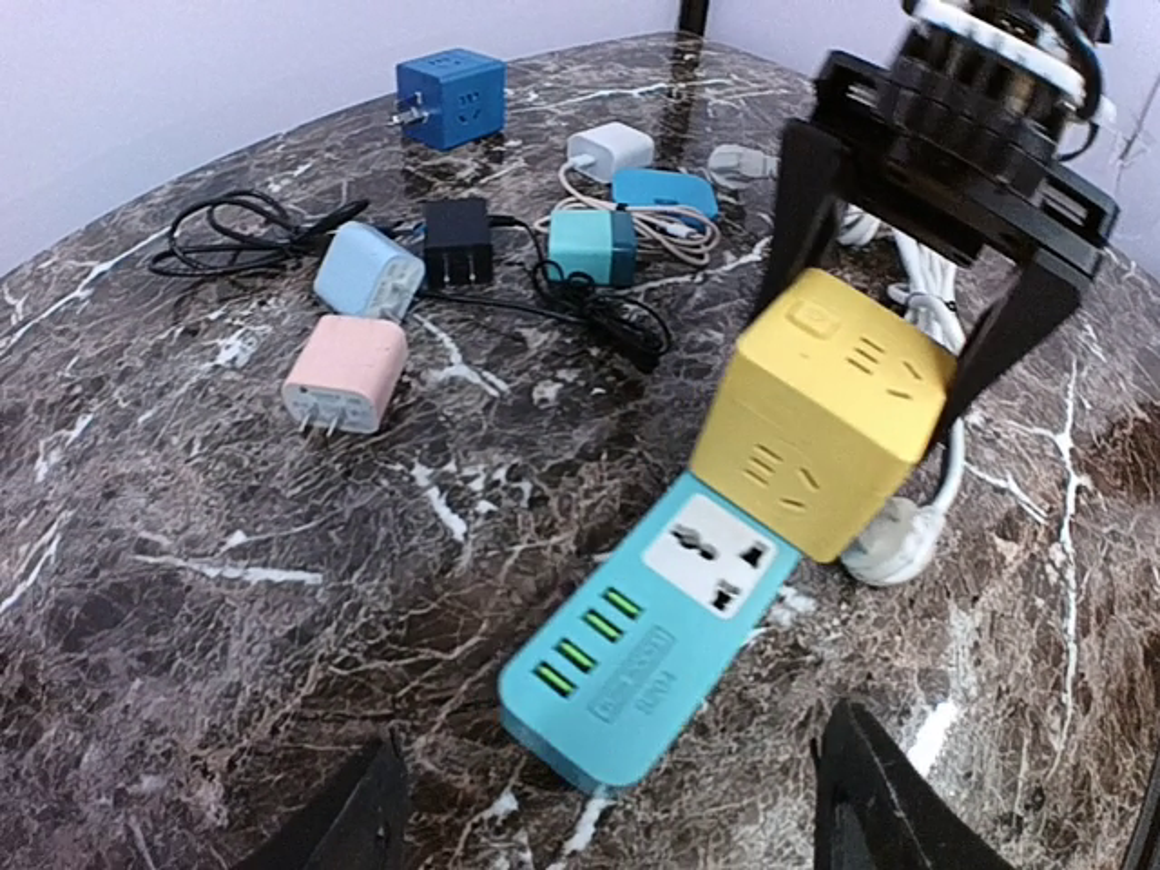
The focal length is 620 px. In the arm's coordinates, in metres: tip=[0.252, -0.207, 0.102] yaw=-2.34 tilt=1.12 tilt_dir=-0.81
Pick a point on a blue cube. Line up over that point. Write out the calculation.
Blue cube: at (454, 89)
Spot straight below the gripper: (552, 817)
Gap right in the image ≈ -0.077 m
Gap up in the image ≈ 0.414 m
Image right, in the arm's axes = (cos(yaw), sin(yaw)) = (cos(-2.34), sin(-2.34)) = (-0.696, -0.718)
Image up, in the arm's axes = (-sin(yaw), cos(yaw)) = (0.718, -0.696)
Move = gap right * image right + gap up * image up = -0.077 * (-0.696, -0.718) + 0.414 * (0.718, -0.696) = (0.351, -0.233) m
Goal = tip + move = (0.252, -0.207) + (0.351, -0.233) = (0.603, -0.440) m
Length of the move = sqrt(0.351^2 + (-0.233)^2) = 0.421 m
Lined up already (within 0.02 m)? 0.421 >= 0.02, so no
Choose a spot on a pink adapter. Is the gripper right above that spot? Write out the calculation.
Pink adapter: at (339, 385)
Spot straight below the gripper: (552, 817)
Gap right in the image ≈ -0.085 m
Gap up in the image ≈ 0.147 m
Image right, in the arm's axes = (cos(yaw), sin(yaw)) = (cos(-2.34), sin(-2.34)) = (-0.696, -0.718)
Image up, in the arm's axes = (-sin(yaw), cos(yaw)) = (0.718, -0.696)
Move = gap right * image right + gap up * image up = -0.085 * (-0.696, -0.718) + 0.147 * (0.718, -0.696) = (0.165, -0.041) m
Goal = tip + move = (0.252, -0.207) + (0.165, -0.041) = (0.417, -0.248) m
Length of the move = sqrt(0.165^2 + (-0.041)^2) = 0.170 m
Lined up (within 0.02 m)? 0.170 >= 0.02, so no
